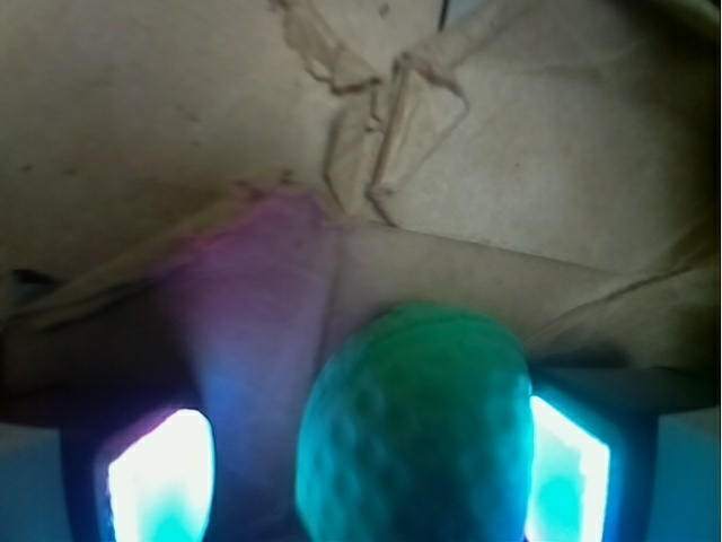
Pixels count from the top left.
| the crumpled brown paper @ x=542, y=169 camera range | 0.06 m |
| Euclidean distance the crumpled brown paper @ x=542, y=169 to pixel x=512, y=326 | 0.03 m |
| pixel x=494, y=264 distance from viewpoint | 0.06 m |
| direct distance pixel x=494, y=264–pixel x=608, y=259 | 0.02 m |
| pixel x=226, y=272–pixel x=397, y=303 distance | 0.03 m |
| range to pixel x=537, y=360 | 0.07 m |
